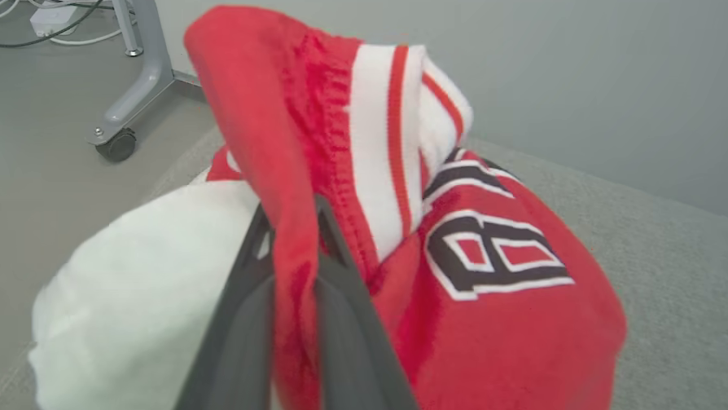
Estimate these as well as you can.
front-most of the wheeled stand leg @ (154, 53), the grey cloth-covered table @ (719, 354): the grey cloth-covered table
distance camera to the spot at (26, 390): 0.153 metres
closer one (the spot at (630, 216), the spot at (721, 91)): the spot at (630, 216)
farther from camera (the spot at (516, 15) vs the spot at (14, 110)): the spot at (14, 110)
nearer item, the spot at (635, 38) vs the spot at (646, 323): the spot at (646, 323)
